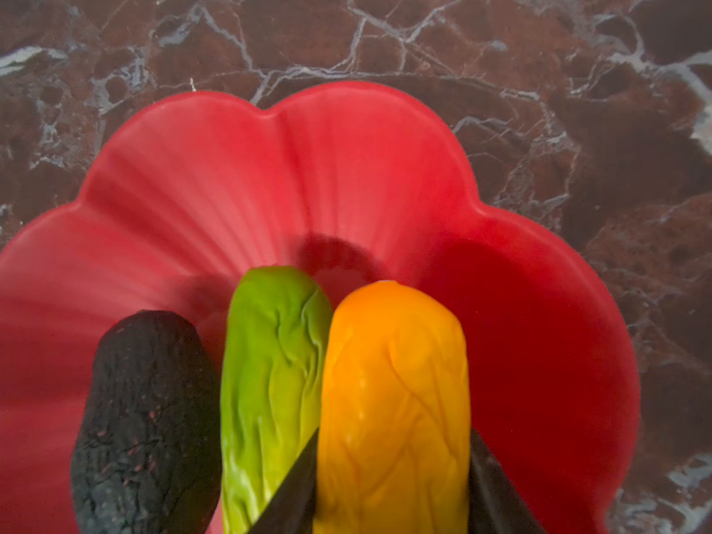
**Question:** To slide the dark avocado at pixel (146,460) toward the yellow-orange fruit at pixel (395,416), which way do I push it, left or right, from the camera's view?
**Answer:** Right

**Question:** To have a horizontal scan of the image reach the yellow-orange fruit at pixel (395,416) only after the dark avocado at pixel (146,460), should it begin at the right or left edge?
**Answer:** Left

